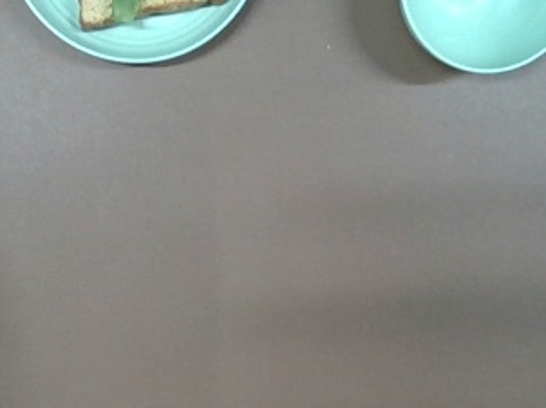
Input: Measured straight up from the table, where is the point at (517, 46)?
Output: 3.4 centimetres
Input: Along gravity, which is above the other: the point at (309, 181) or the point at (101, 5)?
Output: The point at (101, 5)
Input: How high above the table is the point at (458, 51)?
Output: 2.2 centimetres
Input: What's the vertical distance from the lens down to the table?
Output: 58.5 centimetres
